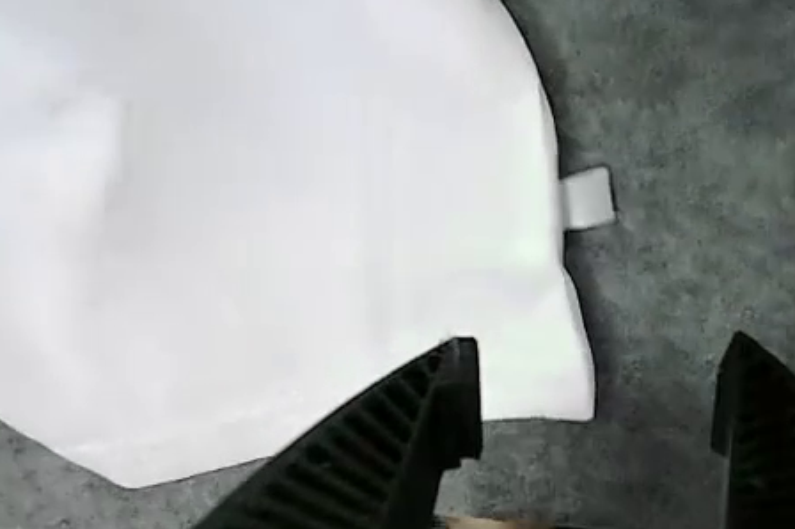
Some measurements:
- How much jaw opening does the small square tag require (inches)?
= 0.5
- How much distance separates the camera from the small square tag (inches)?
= 8.2
